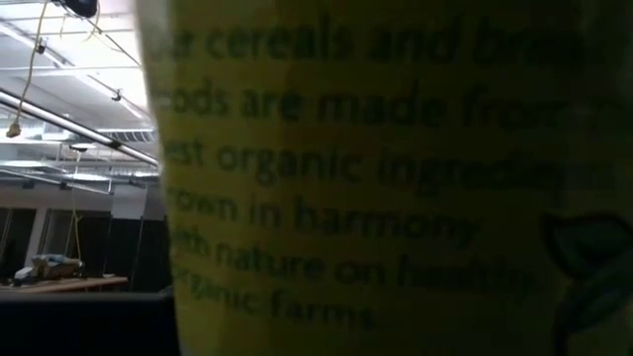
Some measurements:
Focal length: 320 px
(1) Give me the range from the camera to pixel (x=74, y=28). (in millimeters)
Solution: Maybe 2575 millimeters.
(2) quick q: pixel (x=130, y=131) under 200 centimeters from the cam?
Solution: No
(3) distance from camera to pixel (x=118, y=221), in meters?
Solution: Roughly 4.401 meters.
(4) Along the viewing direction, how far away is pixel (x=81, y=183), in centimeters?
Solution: About 421.8 centimeters.
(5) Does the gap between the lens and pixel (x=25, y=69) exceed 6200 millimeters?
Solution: No
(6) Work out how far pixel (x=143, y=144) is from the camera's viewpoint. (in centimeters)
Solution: That's 378.9 centimeters.
